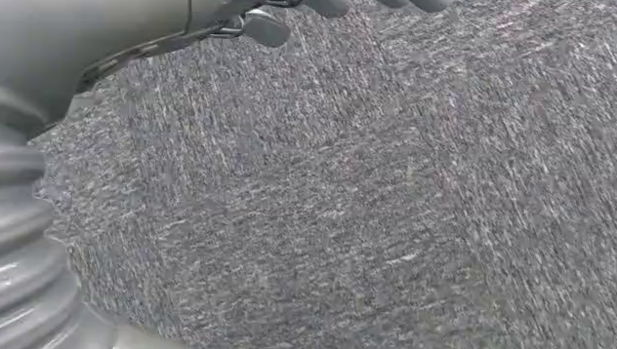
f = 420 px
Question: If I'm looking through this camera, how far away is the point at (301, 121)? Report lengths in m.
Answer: 0.527

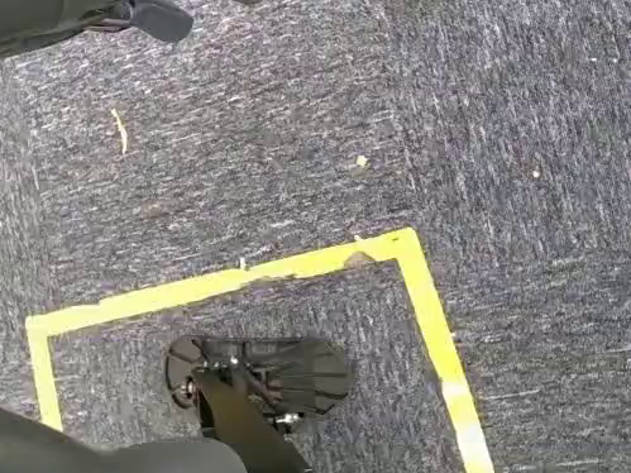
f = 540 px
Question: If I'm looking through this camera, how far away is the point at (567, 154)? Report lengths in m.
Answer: 0.441

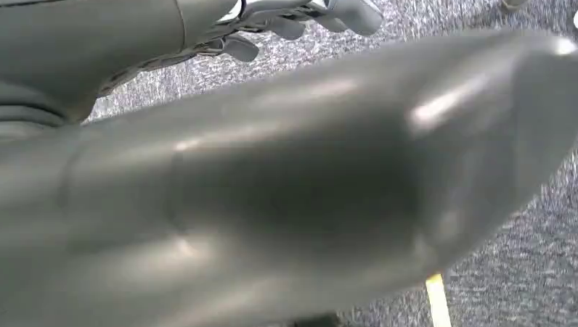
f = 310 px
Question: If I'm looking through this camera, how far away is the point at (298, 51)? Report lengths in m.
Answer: 0.485

